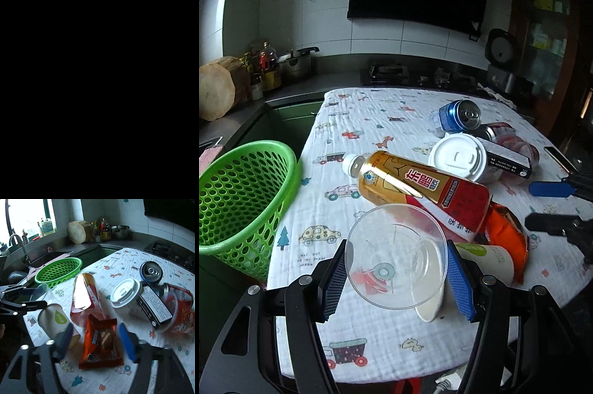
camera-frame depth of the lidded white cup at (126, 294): 18.8 centimetres
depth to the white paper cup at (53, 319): 15.6 centimetres
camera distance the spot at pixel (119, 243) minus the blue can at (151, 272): 61.9 centimetres
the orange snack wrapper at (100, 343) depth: 14.0 centimetres
